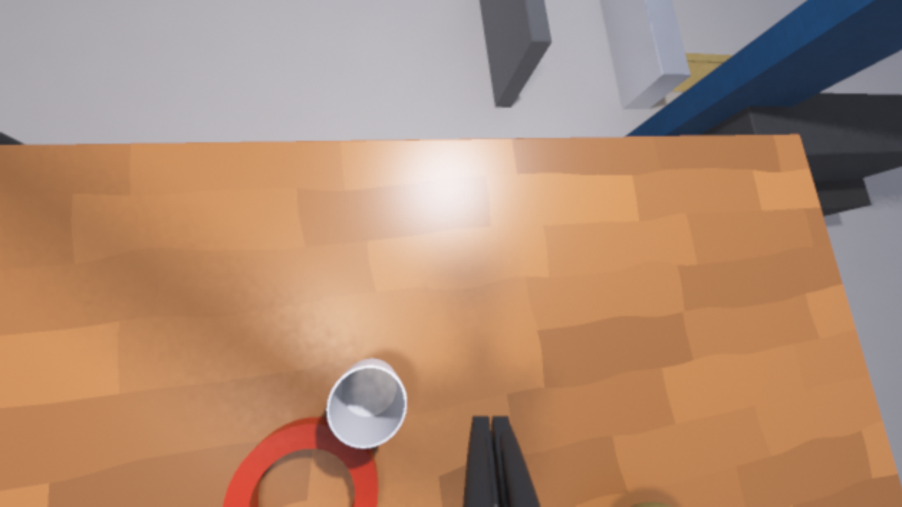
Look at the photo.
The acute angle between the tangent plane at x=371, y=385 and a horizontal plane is 0°.
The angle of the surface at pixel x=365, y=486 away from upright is 90°.
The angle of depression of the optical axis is 75°.
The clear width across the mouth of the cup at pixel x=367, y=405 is 51 mm.
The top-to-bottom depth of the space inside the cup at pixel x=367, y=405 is 72 mm.
